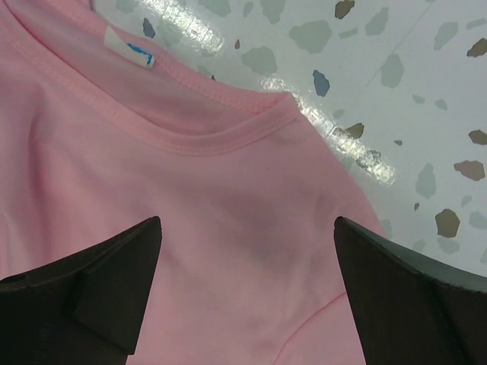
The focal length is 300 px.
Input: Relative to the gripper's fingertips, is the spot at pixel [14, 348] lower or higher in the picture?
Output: lower
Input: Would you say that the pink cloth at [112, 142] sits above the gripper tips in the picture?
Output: yes
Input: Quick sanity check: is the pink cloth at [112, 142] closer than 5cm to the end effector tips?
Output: no
